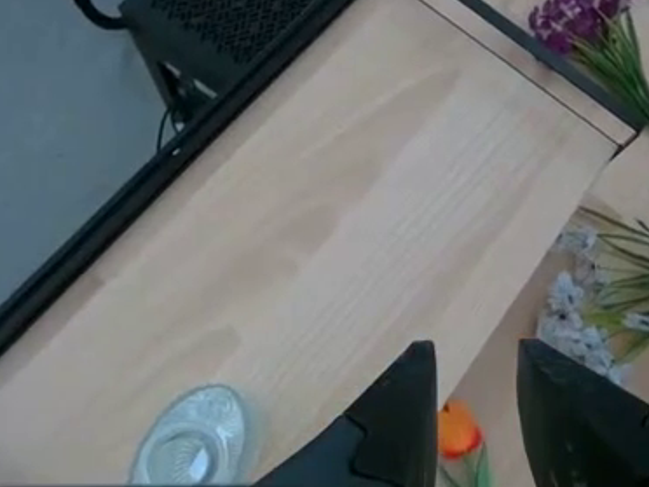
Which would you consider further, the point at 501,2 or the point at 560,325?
the point at 501,2

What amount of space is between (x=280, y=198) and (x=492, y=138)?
0.490ft

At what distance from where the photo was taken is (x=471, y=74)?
0.39 metres

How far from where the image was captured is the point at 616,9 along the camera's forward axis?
0.57 m

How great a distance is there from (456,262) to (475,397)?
6.79 inches

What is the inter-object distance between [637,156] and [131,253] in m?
0.48

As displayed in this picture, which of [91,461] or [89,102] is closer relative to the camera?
[91,461]

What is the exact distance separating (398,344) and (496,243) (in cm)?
9.2

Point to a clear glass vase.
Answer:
(191, 433)

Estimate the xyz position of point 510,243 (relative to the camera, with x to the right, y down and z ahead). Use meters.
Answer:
(0.121, 0.000, 0.355)

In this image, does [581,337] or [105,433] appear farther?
[581,337]

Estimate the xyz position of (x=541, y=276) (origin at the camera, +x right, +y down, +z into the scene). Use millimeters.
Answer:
(202, 31, 501)

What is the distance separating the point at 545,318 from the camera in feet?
1.53

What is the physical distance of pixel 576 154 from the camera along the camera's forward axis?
37.5cm

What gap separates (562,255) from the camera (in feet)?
1.67

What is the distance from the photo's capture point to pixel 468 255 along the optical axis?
1.153 feet

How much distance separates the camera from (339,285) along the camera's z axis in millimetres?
344

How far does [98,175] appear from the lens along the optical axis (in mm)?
1375
